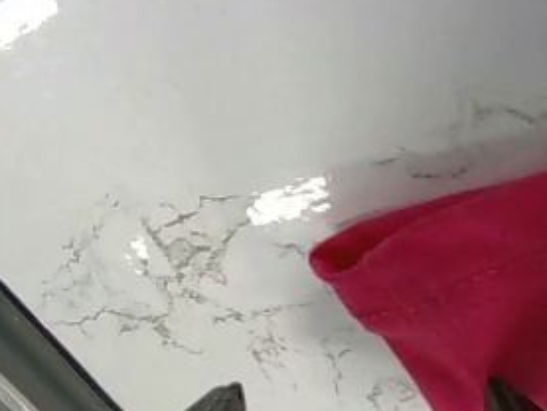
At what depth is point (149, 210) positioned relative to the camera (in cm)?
16.5

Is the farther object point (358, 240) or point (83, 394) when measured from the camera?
point (83, 394)

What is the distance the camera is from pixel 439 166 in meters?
0.13

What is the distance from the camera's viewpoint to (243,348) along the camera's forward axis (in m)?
0.18

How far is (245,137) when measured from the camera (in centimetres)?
14.1

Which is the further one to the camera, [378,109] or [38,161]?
[38,161]

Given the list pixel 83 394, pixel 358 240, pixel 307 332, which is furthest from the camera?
pixel 83 394

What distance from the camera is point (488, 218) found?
0.12 meters

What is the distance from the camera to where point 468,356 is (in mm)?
140

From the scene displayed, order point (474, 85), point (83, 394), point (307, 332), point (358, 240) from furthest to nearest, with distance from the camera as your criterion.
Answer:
point (83, 394) → point (307, 332) → point (358, 240) → point (474, 85)

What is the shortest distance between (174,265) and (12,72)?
4.9 cm

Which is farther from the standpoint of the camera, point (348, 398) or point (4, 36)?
point (348, 398)

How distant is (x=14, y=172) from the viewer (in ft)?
0.58

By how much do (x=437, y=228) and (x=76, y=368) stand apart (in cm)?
13.0

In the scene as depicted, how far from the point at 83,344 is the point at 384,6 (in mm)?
133

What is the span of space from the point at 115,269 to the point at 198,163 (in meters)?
0.04

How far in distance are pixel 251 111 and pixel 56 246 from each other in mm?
73

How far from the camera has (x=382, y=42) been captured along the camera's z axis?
0.386 feet

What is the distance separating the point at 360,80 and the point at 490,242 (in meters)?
0.03

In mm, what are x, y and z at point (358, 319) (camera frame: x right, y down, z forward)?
(17, 23, 153)

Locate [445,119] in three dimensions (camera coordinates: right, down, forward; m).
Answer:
(0.027, -0.013, 0.120)

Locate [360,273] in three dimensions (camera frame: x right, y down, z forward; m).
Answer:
(0.016, 0.012, 0.141)

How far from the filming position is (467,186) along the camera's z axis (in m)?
0.13
